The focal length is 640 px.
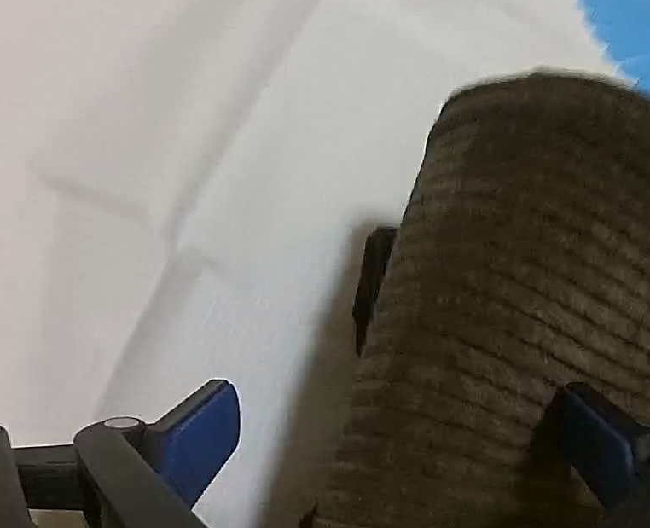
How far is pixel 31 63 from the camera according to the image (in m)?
0.251

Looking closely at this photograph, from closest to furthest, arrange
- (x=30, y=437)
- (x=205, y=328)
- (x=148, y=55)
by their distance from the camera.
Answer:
(x=30, y=437)
(x=205, y=328)
(x=148, y=55)

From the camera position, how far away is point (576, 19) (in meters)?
0.363

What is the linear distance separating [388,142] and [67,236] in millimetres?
145

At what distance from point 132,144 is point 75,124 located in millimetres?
27

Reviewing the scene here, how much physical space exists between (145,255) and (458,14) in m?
0.218

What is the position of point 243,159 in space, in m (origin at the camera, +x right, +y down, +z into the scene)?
(-0.034, -0.043, 0.261)

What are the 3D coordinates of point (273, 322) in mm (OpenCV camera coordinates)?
(-19, 21, 237)

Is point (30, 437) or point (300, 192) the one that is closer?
point (30, 437)

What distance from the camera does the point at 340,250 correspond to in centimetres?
25.6

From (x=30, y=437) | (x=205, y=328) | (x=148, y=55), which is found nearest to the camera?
(x=30, y=437)

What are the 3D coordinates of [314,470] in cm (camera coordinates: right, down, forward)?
(-0.5, 7.3, 21.8)

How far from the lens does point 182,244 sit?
239mm

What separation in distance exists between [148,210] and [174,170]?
0.021 metres

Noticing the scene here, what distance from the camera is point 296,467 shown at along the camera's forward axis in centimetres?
21.7

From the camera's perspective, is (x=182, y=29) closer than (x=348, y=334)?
No

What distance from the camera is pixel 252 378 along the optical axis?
22.7 centimetres

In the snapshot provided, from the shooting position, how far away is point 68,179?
23.6 cm

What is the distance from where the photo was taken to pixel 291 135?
0.272 meters

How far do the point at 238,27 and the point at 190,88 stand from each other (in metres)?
0.044

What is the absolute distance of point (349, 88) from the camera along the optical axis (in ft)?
0.951

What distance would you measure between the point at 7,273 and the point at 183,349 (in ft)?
0.239
